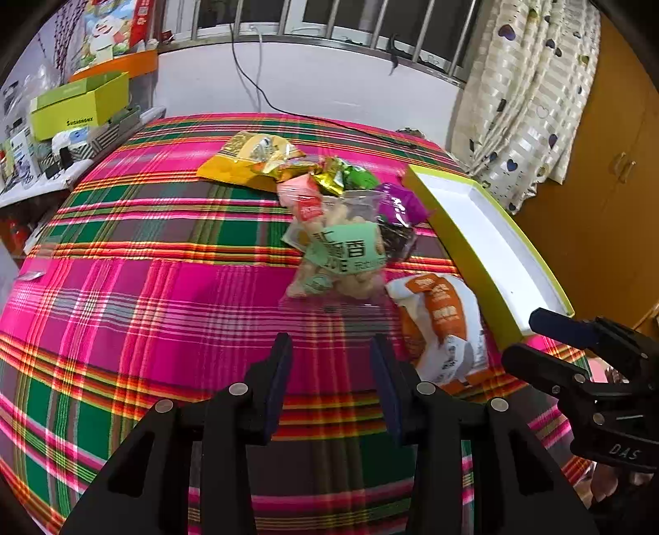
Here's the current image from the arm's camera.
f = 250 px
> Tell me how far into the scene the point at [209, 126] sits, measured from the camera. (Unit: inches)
The point at [209, 126] sits about 16.1 in away.
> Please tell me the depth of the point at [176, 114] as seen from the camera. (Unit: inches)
Roughly 24.0 in.
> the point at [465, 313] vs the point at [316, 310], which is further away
the point at [316, 310]
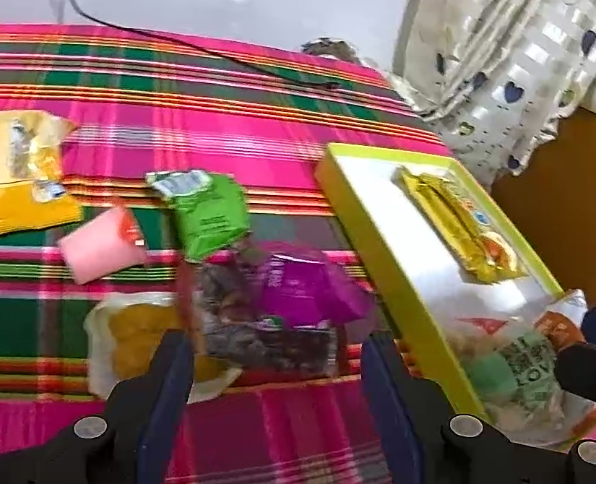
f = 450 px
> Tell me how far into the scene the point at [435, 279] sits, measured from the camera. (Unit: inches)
The point at [435, 279] sits about 12.8 in away.
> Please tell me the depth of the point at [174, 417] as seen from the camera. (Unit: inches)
Roughly 3.6 in.
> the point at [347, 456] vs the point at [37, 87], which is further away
the point at [37, 87]
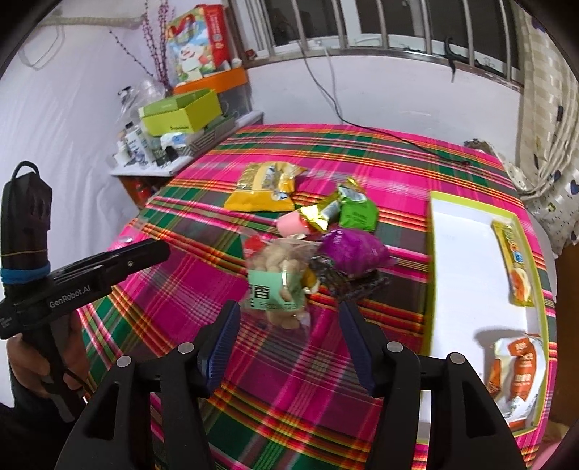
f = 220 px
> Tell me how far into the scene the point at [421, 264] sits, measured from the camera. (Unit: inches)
The point at [421, 264] sits about 8.6 in away.
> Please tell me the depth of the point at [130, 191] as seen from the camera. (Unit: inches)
Roughly 39.6 in.
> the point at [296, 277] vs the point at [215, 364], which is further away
the point at [296, 277]
